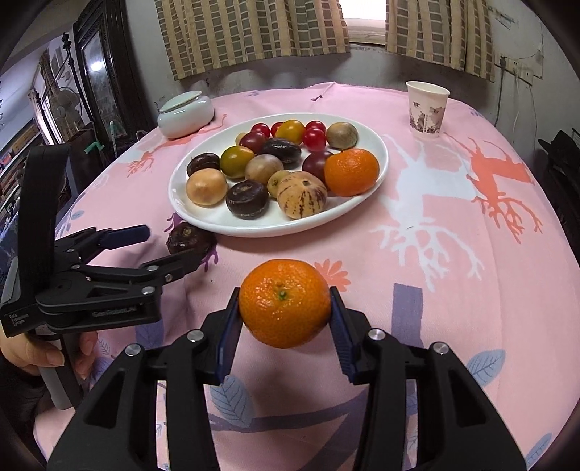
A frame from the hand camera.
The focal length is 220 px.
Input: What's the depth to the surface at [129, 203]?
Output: In camera coordinates, the surface at [129, 203] has a depth of 285 millimetres.
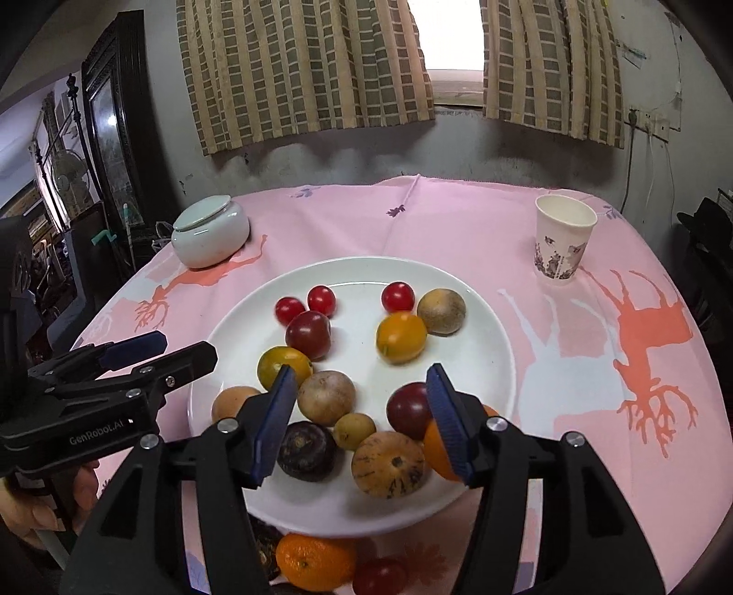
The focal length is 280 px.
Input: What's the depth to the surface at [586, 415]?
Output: In camera coordinates, the surface at [586, 415] has a depth of 151 millimetres.
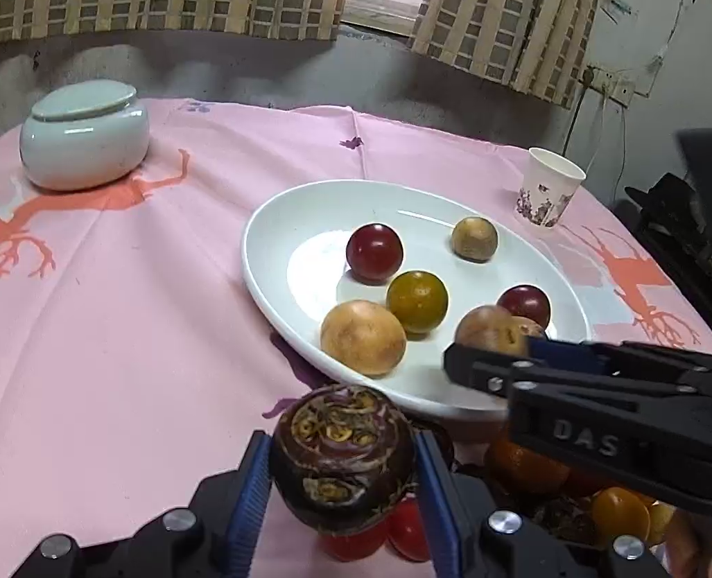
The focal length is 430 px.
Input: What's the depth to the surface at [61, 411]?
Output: In camera coordinates, the surface at [61, 411] has a depth of 172 millimetres.
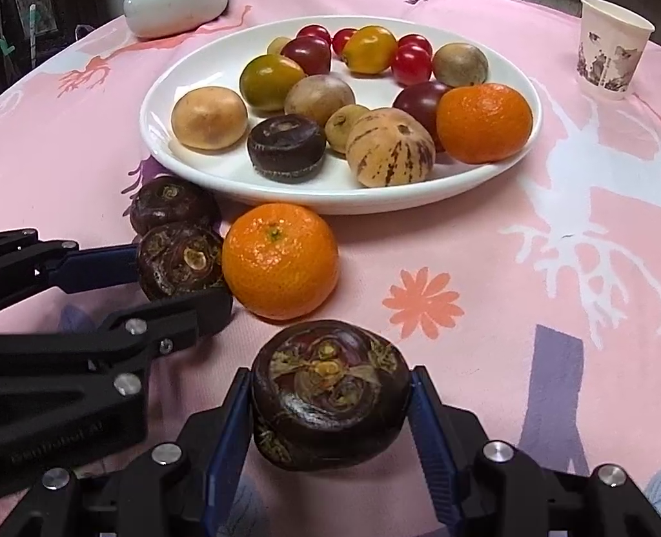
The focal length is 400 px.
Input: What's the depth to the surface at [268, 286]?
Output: In camera coordinates, the surface at [268, 286] has a depth of 143 millimetres.
